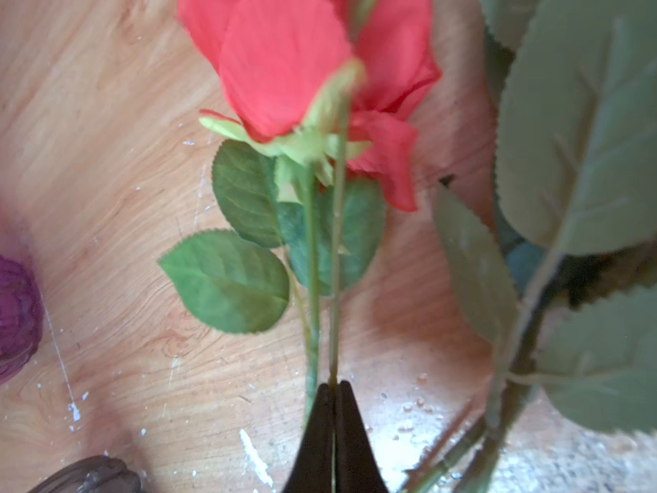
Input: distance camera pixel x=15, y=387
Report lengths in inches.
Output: 10.4 in
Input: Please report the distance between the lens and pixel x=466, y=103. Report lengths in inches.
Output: 3.8 in
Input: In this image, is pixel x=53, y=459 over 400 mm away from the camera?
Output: no
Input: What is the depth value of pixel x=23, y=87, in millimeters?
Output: 238 mm
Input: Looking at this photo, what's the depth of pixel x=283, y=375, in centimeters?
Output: 13.7 cm
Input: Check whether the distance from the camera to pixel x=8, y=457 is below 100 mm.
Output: no
